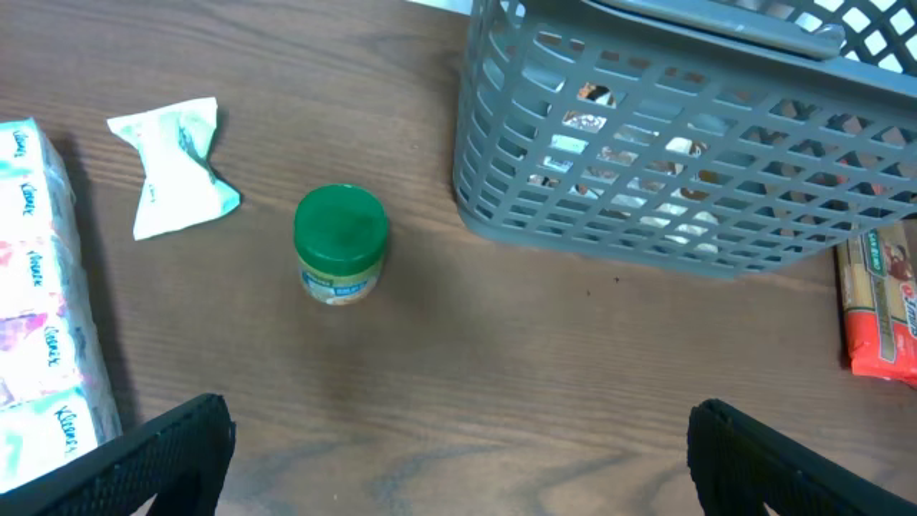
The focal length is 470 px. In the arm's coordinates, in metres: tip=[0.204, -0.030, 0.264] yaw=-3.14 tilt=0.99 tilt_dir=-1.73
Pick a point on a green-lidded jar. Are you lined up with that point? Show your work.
Green-lidded jar: pixel (341, 221)
Where the gripper would land if lowered straight down: (362, 492)
Offset right in the picture ≈ -0.039 m
Offset up in the picture ≈ 0.169 m
Picture right, in the arm's axes = (cos(yaw), sin(yaw)) = (cos(-3.14), sin(-3.14)) = (-1.000, -0.002)
Picture up, in the arm's axes = (-sin(yaw), cos(yaw)) = (0.002, -1.000)
Move = offset right · picture right + offset up · picture up = -0.039 · (-1.000, -0.002) + 0.169 · (0.002, -1.000) = (0.039, -0.169) m
New position = tip + move = (0.204, -0.030) + (0.039, -0.169) = (0.243, -0.199) m
Distance to move = √(0.039² + (-0.169)²) = 0.173 m
Lined up (within 0.02 m)? 0.173 ≥ 0.02, so no
